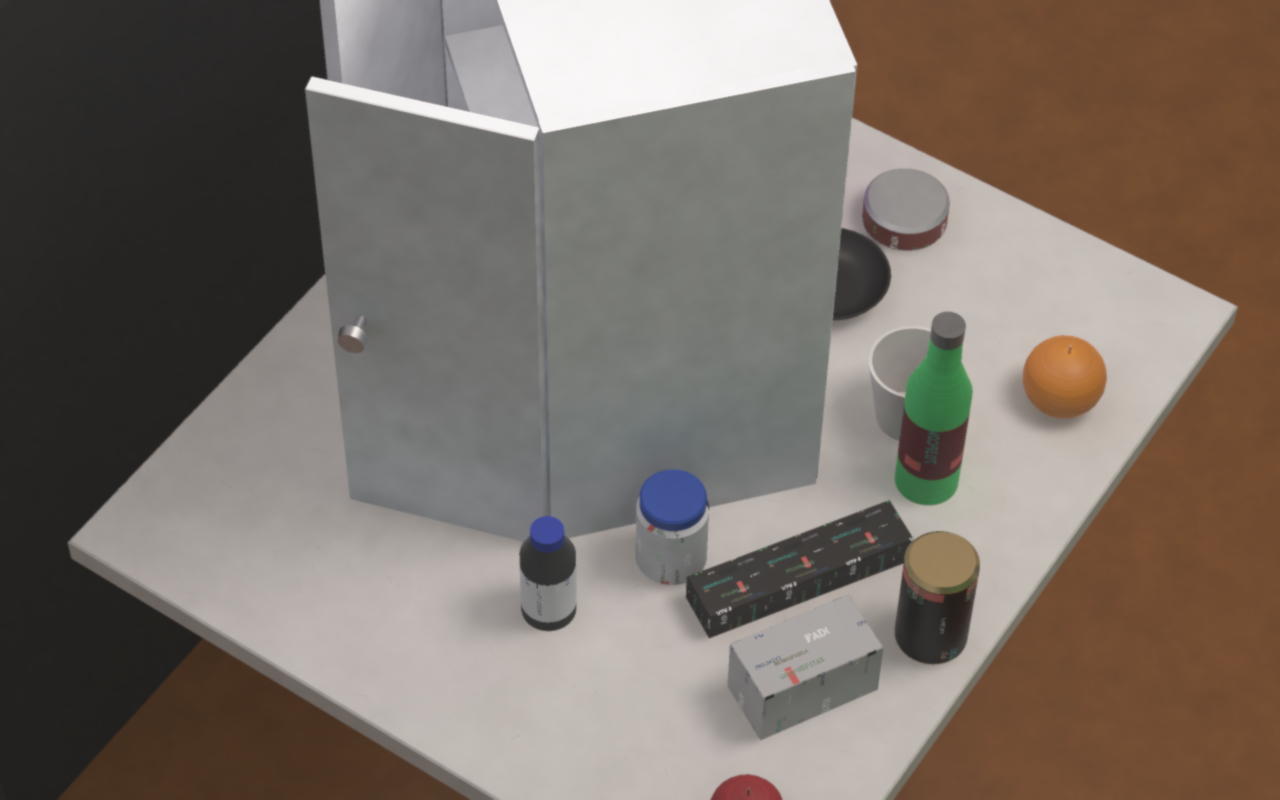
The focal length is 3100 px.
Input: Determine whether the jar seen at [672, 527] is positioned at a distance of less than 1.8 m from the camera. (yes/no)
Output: no
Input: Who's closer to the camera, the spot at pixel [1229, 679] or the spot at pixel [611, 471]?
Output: spot at pixel [611, 471]
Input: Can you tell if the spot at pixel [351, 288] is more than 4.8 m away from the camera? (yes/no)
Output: no
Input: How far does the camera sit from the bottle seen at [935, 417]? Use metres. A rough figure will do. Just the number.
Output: 2.8
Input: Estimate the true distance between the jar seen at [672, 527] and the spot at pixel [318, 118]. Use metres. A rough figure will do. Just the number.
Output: 0.5
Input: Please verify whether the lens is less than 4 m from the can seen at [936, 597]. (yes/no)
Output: yes
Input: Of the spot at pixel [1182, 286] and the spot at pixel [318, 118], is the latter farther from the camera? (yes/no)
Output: no
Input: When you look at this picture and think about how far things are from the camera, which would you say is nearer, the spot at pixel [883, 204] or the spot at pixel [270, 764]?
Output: spot at pixel [883, 204]
